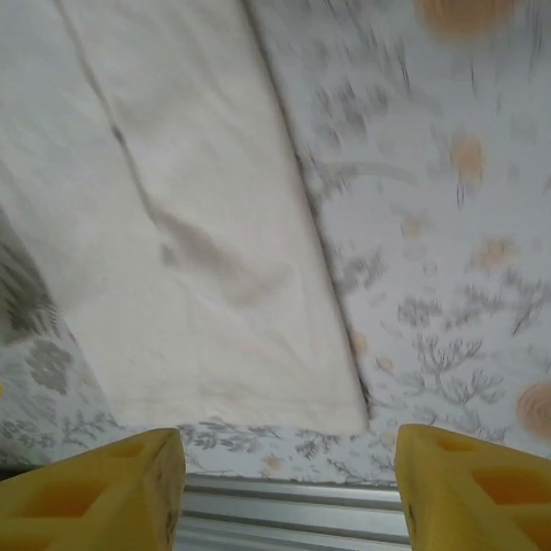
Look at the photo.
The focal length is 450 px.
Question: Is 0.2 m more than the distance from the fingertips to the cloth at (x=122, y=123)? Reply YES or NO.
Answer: NO

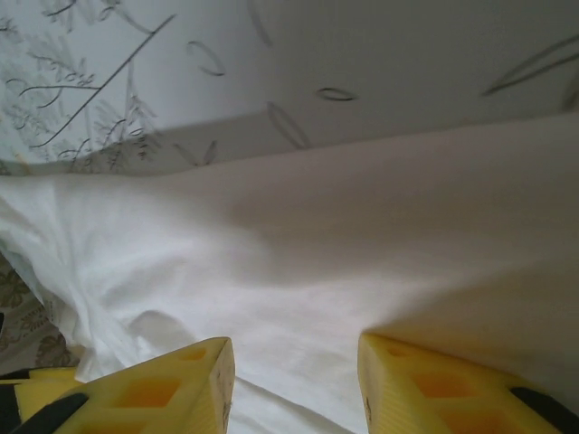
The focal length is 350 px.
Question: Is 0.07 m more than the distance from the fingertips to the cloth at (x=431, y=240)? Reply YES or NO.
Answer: YES

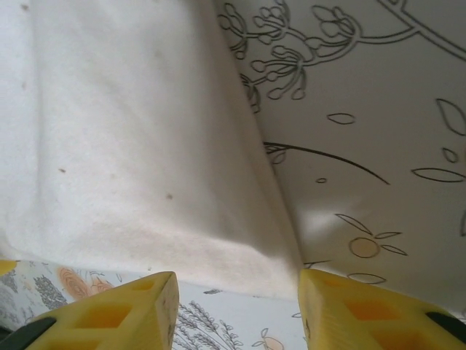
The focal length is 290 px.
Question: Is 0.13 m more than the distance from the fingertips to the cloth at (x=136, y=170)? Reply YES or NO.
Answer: YES

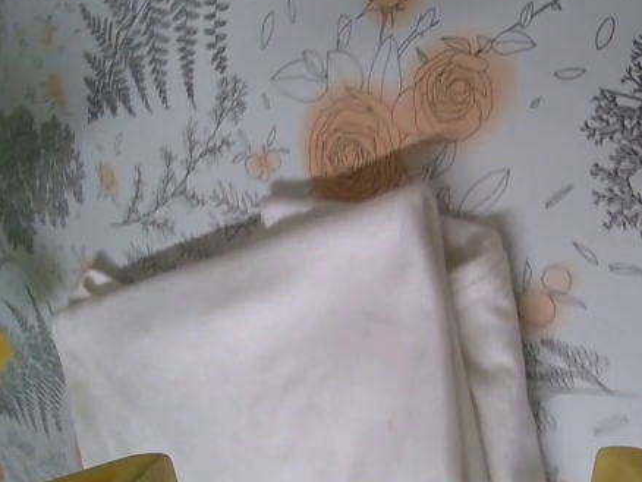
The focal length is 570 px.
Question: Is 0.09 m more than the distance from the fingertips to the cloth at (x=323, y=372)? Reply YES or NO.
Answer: NO

